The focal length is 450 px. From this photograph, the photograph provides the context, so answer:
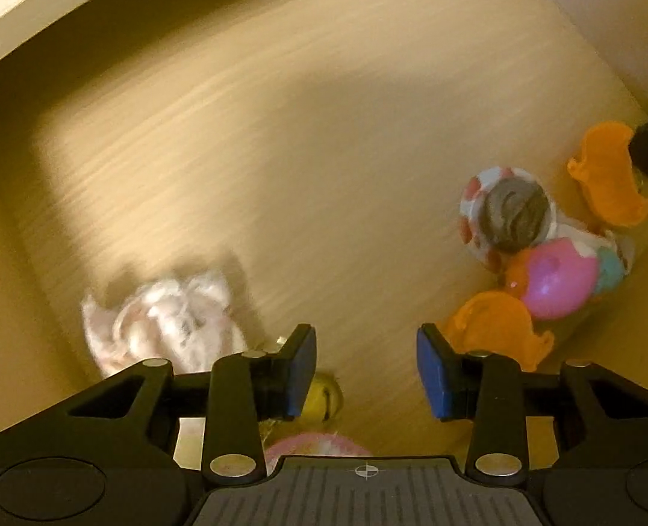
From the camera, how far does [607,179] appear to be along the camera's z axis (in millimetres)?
217

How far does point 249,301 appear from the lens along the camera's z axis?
0.209 meters

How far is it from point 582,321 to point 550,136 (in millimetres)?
111

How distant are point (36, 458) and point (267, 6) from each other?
0.809ft

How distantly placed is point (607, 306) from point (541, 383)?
0.579 feet

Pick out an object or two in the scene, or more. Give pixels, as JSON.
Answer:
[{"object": "yellow trinket", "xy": [326, 395]}]

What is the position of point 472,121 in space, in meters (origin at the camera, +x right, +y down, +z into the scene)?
(0.082, -0.078, 0.231)

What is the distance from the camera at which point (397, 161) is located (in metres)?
0.224

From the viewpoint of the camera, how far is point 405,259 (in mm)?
219

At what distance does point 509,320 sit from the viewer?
0.624 ft

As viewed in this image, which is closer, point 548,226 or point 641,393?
point 641,393

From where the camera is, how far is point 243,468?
6.4cm

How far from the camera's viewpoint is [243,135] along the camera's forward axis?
0.217 metres

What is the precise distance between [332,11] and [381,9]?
30mm

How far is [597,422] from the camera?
65 millimetres

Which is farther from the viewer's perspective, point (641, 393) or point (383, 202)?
point (383, 202)

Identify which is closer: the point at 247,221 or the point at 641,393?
the point at 641,393

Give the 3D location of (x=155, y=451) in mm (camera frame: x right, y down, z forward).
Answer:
(-28, 31, 65)
